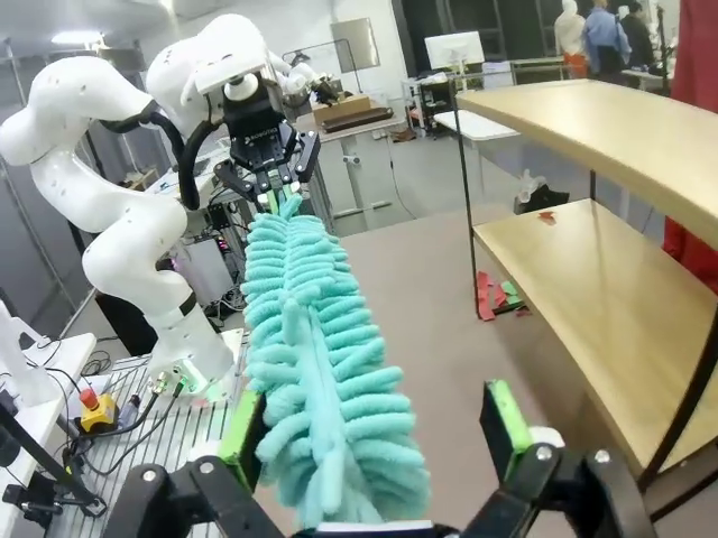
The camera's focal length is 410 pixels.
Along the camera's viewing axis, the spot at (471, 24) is 212.6in out.
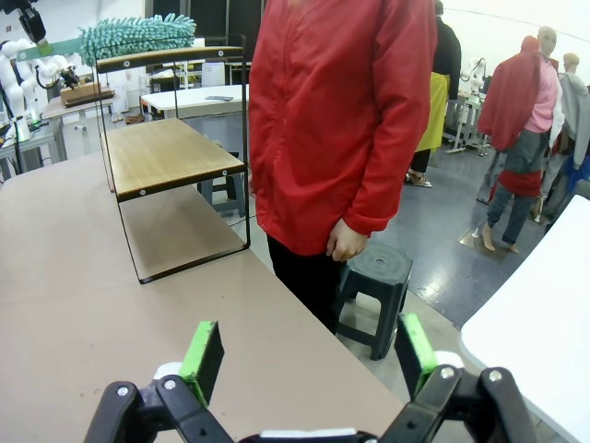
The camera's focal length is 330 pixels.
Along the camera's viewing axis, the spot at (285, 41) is 24.5in out.
